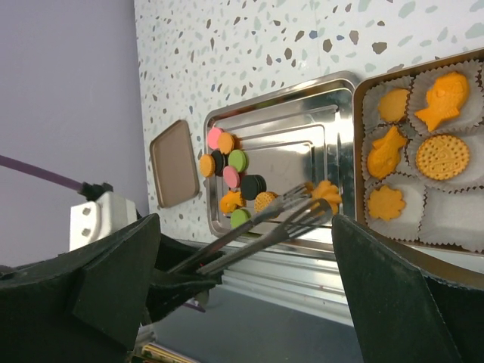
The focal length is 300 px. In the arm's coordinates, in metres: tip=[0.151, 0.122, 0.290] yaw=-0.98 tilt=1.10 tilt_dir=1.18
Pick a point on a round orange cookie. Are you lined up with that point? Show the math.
Round orange cookie: at (442, 155)
Spot straight below the gripper: (421, 196)
Gap right in the image ≈ 0.021 m
Gap up in the image ≈ 0.044 m
Image right, in the arm's axes = (cos(yaw), sin(yaw)) = (cos(-0.98), sin(-0.98)) = (0.557, -0.830)
Image up, in the arm's axes = (-sin(yaw), cos(yaw)) = (0.830, 0.557)
Move = gap right × image right + gap up × image up = 0.021 × (0.557, -0.830) + 0.044 × (0.830, 0.557) = (0.048, 0.007) m
New position = tip + move = (0.151, 0.122) + (0.048, 0.007) = (0.199, 0.129) m
Distance to move = √(0.048² + 0.007²) = 0.049 m
Lined up (within 0.02 m)? 0.049 ≥ 0.02, so no
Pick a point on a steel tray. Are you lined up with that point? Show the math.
Steel tray: at (293, 131)
Spot straight below the gripper: (421, 196)
Gap right in the image ≈ -0.191 m
Gap up in the image ≈ 0.091 m
Image right, in the arm's axes = (cos(yaw), sin(yaw)) = (cos(-0.98), sin(-0.98)) = (0.557, -0.830)
Image up, in the arm's axes = (-sin(yaw), cos(yaw)) = (0.830, 0.557)
Move = gap right × image right + gap up × image up = -0.191 × (0.557, -0.830) + 0.091 × (0.830, 0.557) = (-0.031, 0.209) m
New position = tip + move = (0.151, 0.122) + (-0.031, 0.209) = (0.120, 0.331) m
Distance to move = √((-0.031)² + 0.209²) = 0.211 m
Lined up (within 0.02 m)? 0.211 ≥ 0.02, so no
